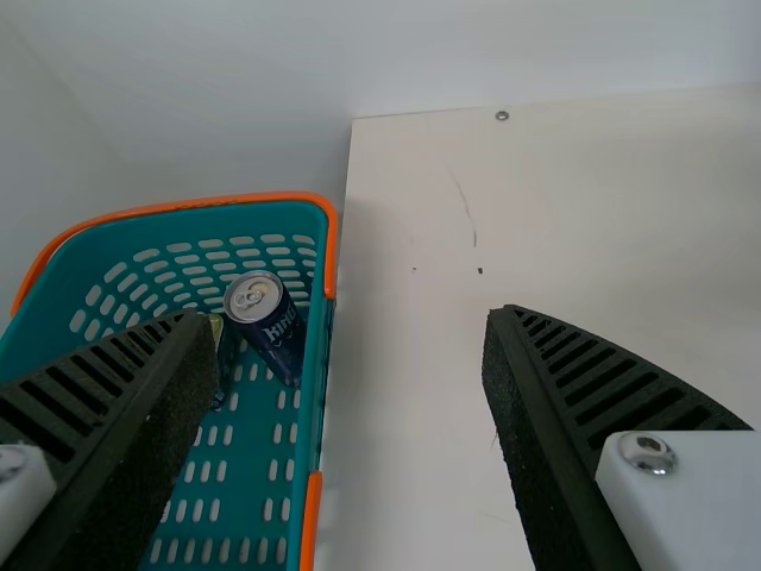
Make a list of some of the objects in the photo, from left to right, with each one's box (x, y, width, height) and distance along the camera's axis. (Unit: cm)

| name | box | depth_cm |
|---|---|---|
| teal plastic basket | [0, 193, 335, 378] | 47.0 |
| dark blue soda can | [224, 271, 82, 116] | 40.7 |

